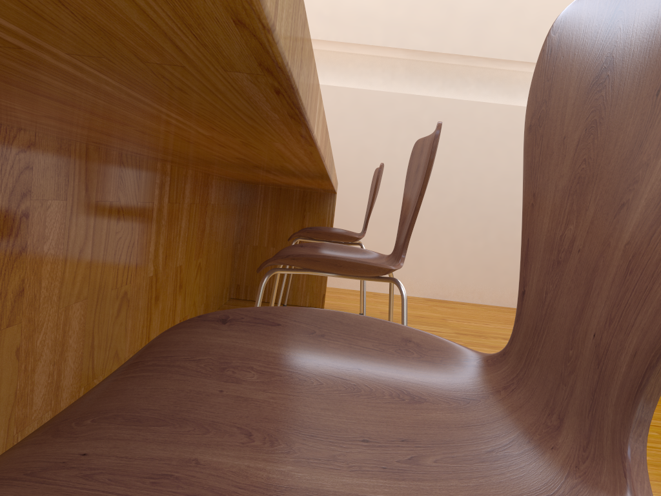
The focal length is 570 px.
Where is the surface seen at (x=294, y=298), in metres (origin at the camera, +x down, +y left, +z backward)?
(0.24, 0.17, -2.75)

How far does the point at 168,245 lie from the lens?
1.65 metres

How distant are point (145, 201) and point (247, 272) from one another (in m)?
1.35

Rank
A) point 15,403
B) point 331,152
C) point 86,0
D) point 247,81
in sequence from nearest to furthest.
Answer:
point 86,0
point 247,81
point 15,403
point 331,152

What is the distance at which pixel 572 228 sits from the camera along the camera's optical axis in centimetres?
37

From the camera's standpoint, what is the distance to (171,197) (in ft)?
5.32

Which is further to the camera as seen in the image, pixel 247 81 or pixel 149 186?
pixel 149 186

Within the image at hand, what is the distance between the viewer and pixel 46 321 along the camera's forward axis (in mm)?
983

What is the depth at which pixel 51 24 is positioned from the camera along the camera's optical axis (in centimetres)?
24

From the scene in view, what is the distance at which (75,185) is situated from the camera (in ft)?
3.40

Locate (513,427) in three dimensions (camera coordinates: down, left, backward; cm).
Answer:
(11, -11, -34)

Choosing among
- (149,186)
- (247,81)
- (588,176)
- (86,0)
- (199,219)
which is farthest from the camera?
(199,219)

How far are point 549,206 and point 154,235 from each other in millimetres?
1257

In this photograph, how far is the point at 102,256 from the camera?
3.91ft

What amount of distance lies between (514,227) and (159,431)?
11.1 ft

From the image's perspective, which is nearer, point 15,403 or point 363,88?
point 15,403

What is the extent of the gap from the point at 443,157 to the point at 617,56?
312 cm

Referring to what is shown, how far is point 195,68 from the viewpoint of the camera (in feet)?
0.97

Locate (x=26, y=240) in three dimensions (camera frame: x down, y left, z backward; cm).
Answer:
(-1, 47, -89)

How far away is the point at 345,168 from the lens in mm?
3456

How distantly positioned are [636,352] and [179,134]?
1.79 feet

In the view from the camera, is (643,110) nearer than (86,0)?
No

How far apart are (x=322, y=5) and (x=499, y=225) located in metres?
1.69
